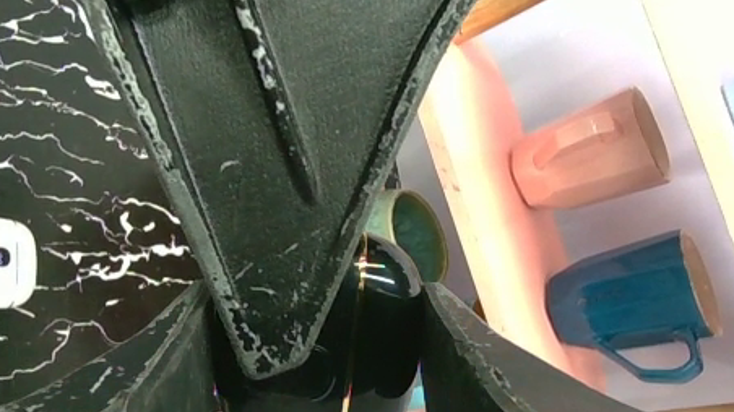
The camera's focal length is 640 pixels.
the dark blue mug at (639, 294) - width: 4.5 in.
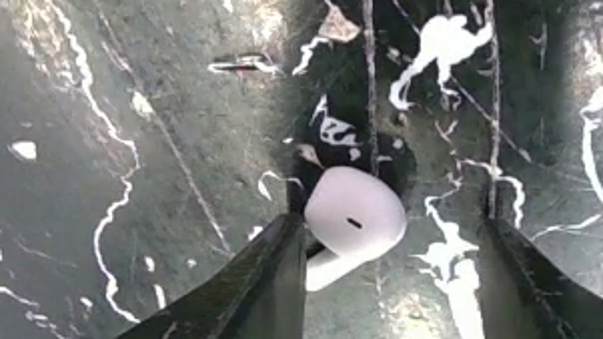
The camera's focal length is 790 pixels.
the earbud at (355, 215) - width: 0.7 in.
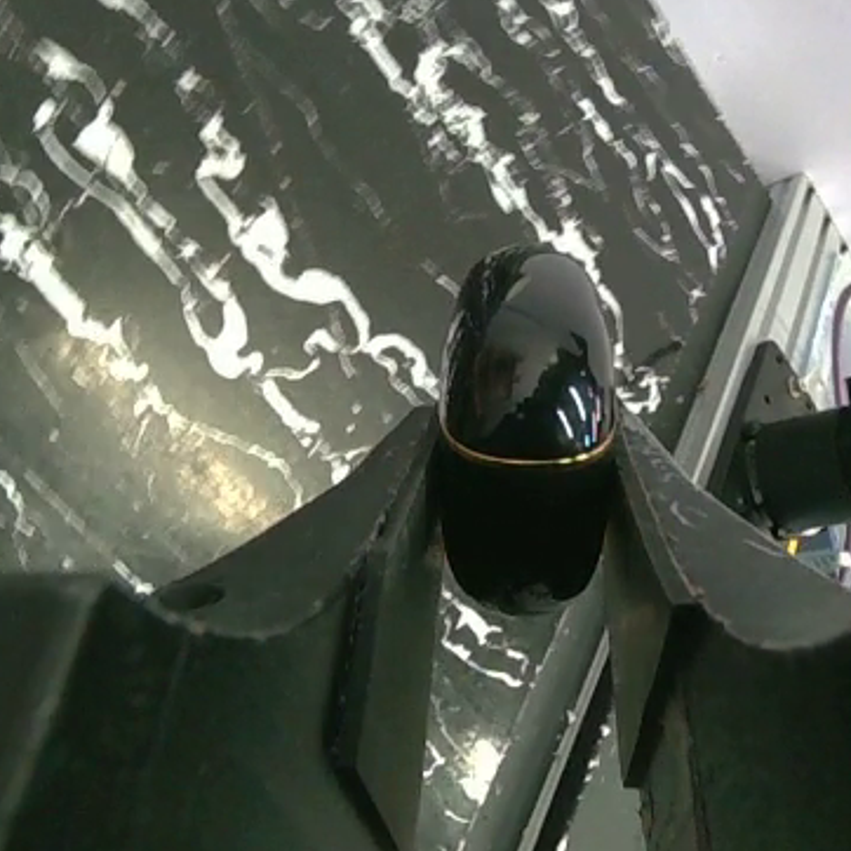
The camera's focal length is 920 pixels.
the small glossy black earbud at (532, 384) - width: 0.9 in.
